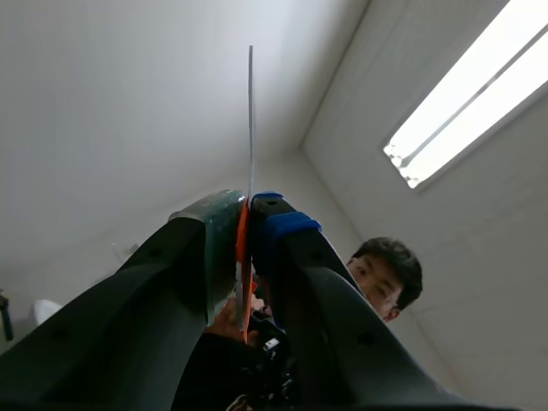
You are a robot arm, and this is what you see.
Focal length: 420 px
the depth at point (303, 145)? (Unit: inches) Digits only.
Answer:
107.4
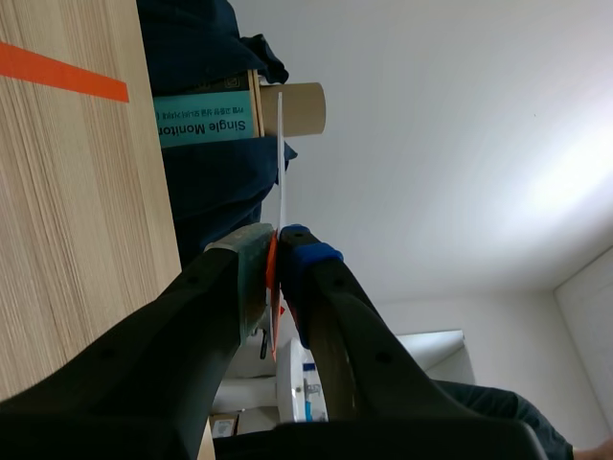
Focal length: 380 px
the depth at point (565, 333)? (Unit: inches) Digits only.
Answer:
92.7
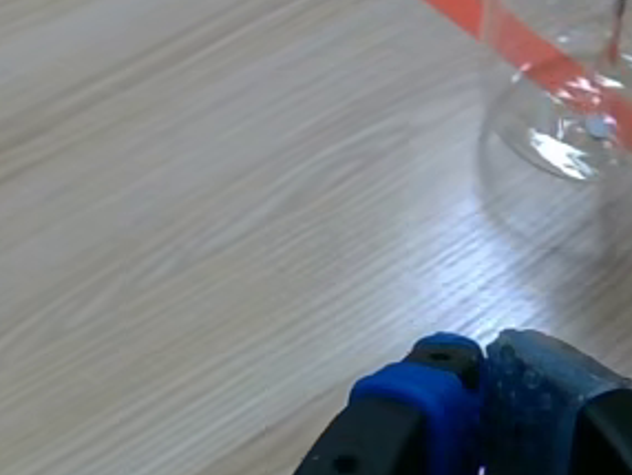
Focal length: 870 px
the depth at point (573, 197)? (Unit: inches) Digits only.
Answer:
12.2
